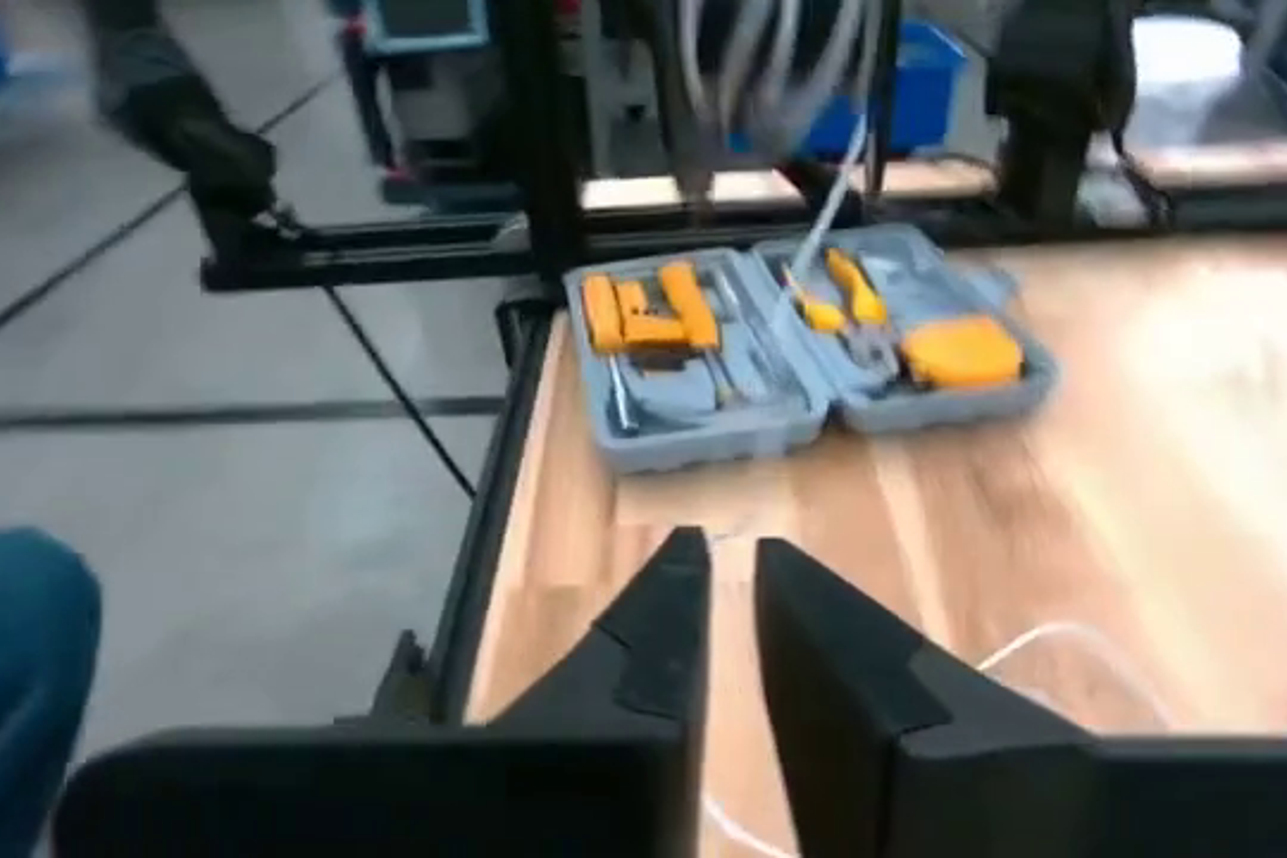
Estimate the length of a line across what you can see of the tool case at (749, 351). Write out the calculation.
Actual size ≈ 24.9 cm
Endpoints: (583, 375), (1012, 315)
Size in pixels = √((1012 − 583)² + (375 − 315)²) = 433 px
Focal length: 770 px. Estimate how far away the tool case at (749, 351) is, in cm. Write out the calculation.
Distance from the camera = focal length × actual size / size in pixels = 770 × 24.9 / 433 = 44.3 cm
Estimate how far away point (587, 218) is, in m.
0.607
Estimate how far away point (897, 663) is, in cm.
6.8
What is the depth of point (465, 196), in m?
2.324
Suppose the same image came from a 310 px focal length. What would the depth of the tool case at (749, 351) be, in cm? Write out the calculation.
Distance from the camera = focal length × actual size / size in pixels = 310 × 24.9 / 433 = 17.8 cm
